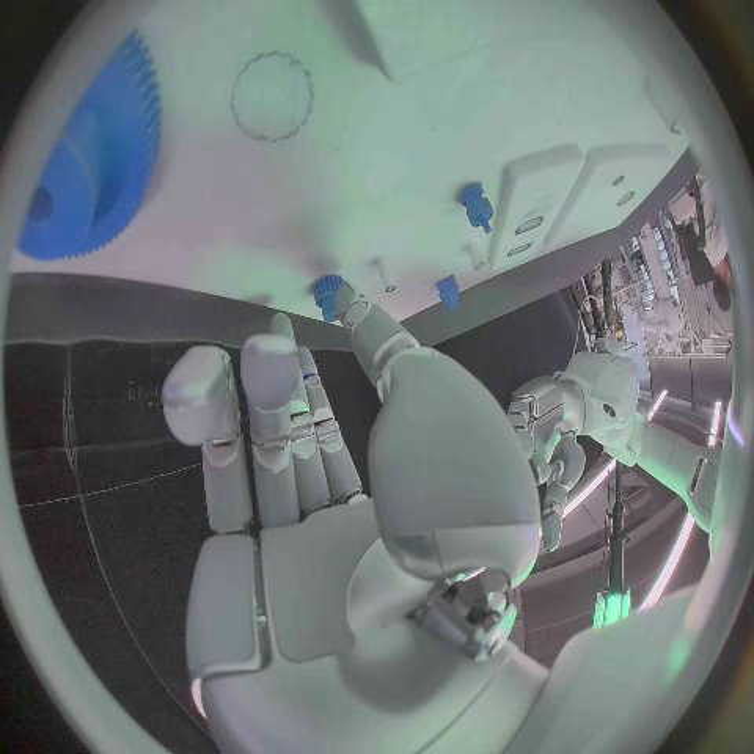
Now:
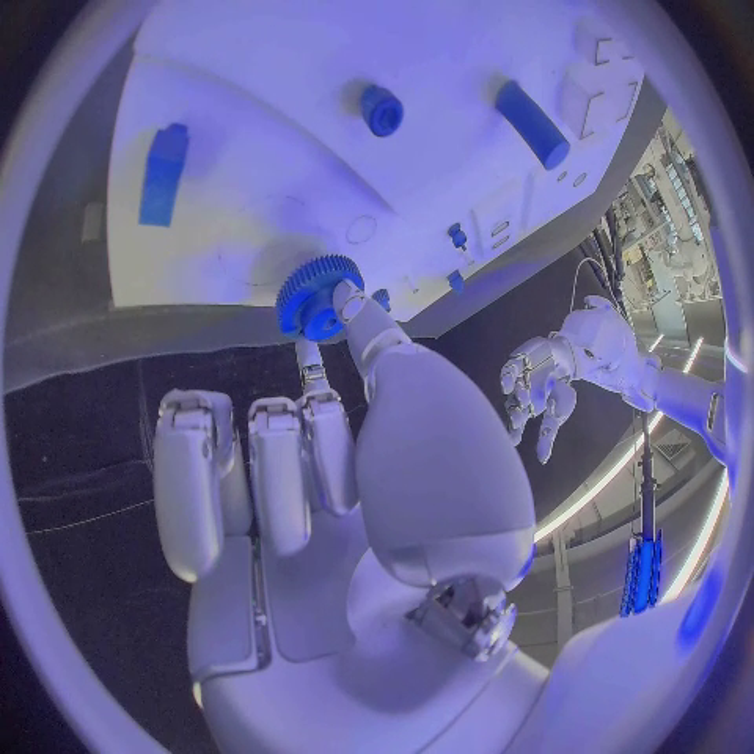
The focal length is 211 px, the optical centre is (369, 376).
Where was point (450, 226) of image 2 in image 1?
[464, 186]
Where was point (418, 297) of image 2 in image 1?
[395, 302]
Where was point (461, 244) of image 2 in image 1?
[483, 220]
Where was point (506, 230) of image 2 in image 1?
[533, 231]
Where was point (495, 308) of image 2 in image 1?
[476, 334]
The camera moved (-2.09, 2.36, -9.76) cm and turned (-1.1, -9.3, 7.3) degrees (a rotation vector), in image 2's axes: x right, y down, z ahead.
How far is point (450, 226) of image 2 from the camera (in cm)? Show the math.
Same point in image 1: (464, 186)
Lens distortion: too large to triangulate
Estimated depth ≈ 17.8 cm
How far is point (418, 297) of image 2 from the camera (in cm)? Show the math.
Same point in image 1: (395, 302)
Lens distortion: too large to triangulate
Estimated depth ≈ 31.5 cm
